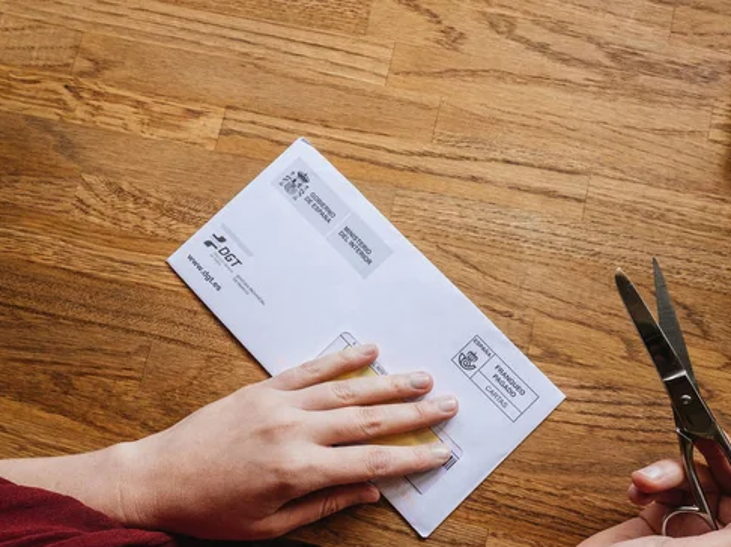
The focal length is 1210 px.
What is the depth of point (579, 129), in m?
0.699
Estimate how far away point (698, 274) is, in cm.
68.6
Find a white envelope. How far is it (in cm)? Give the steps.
Pixel: (364, 295)
Edge pixels: (232, 202), (518, 445)
Apparent size = √((518 − 232)² + (445 − 202)²) = 375 px
True size ≈ 22.0 cm
Distance from the camera = focal length × true size / apparent size = 1210 × 22.0 / 375 = 71.0 cm
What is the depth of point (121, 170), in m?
0.722
